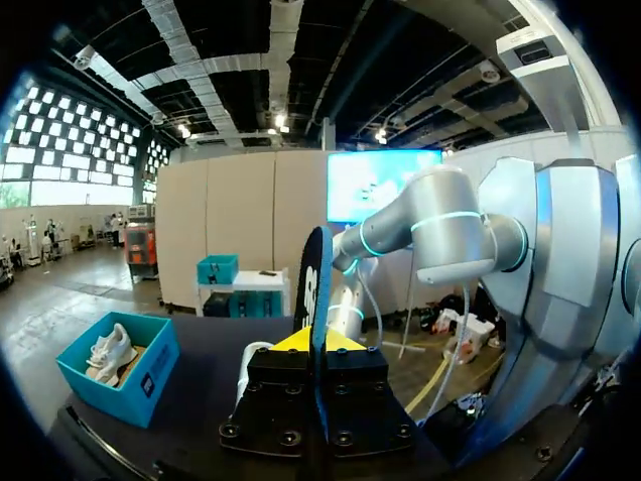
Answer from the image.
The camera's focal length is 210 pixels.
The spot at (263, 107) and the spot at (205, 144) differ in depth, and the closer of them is the spot at (263, 107).
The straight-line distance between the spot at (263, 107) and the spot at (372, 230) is 6.87m.
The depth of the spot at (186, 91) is 4.11m.
